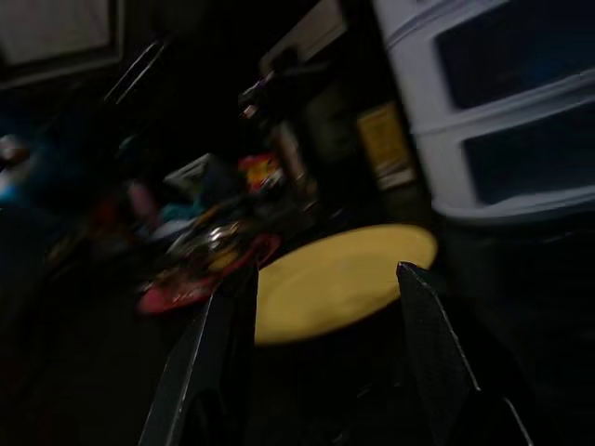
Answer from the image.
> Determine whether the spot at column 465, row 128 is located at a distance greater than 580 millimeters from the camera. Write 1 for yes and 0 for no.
0
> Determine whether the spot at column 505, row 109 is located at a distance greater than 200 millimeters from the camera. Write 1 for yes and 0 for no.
1
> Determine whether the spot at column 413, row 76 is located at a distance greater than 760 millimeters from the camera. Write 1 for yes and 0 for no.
0
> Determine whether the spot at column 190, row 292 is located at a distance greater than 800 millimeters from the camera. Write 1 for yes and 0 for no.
0
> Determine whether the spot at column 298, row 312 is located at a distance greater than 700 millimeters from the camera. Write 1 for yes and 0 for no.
0
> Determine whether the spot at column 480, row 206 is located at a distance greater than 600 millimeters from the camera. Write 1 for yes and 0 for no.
0
